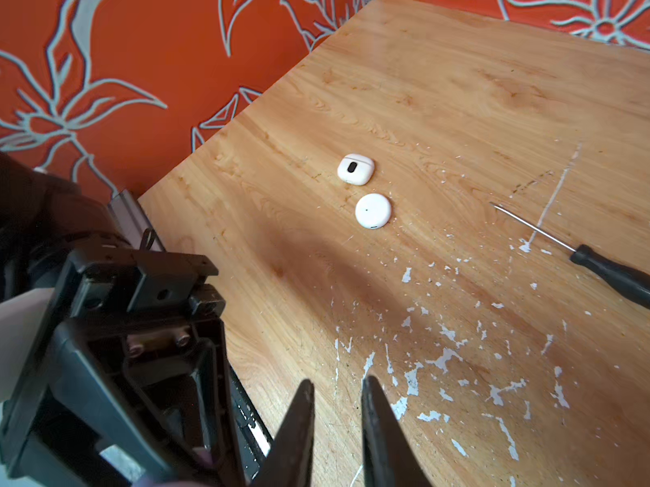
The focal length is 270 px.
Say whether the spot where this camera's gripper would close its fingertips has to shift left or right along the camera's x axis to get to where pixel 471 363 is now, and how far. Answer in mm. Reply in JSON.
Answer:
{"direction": "right", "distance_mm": 149}

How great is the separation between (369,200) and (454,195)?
0.386 feet

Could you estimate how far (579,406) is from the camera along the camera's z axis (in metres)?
0.242

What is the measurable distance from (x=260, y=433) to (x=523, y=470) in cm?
25.8

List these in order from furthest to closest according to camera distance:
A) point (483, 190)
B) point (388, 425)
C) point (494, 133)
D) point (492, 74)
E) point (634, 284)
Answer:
point (492, 74) > point (494, 133) > point (483, 190) > point (634, 284) > point (388, 425)

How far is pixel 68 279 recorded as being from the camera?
0.116 meters

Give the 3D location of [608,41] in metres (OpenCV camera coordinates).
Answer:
(0.469, -0.313, 0.418)

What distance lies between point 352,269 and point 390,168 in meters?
0.164

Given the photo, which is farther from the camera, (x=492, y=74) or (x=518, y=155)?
(x=492, y=74)

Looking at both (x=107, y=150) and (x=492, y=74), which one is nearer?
(x=492, y=74)

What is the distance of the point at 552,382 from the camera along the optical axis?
0.835 feet

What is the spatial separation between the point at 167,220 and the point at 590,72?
0.724 meters

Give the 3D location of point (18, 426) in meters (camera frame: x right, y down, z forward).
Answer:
(-0.122, 0.068, 0.118)

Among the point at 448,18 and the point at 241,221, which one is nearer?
the point at 241,221

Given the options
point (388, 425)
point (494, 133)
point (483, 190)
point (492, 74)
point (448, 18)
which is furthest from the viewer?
point (448, 18)

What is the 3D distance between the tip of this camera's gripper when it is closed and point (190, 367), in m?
0.086

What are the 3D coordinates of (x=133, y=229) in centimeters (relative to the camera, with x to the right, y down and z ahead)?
(-34.7, -2.5, 51.6)

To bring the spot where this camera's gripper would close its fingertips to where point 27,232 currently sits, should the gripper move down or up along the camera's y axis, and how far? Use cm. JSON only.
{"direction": "up", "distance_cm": 5.3}

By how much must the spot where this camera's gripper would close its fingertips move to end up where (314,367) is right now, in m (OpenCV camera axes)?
(-0.015, 0.088, 0.228)

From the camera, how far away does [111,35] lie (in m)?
0.447

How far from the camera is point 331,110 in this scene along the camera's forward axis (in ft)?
1.675

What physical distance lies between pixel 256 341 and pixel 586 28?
2.302ft

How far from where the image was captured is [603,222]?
0.298 metres

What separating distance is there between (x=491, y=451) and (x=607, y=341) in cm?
15.1

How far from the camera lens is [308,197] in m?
0.437

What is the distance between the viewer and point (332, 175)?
1.452ft

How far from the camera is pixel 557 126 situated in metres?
0.363
